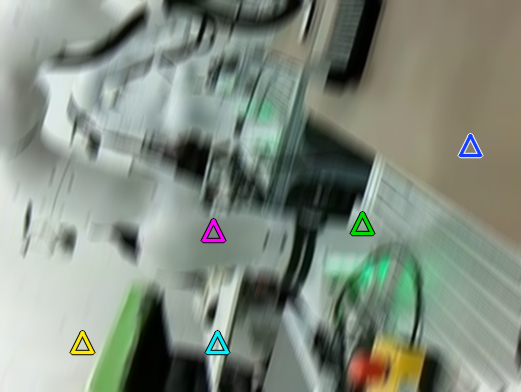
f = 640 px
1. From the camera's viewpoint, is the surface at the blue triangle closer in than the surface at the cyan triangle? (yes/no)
Yes
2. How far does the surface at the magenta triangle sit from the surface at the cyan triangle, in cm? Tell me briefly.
~142.3 centimetres
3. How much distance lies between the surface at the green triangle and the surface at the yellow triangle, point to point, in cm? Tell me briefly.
roughly 369.6 centimetres
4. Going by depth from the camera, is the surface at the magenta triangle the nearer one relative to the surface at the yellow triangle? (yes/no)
Yes
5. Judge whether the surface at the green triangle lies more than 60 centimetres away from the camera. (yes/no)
Yes
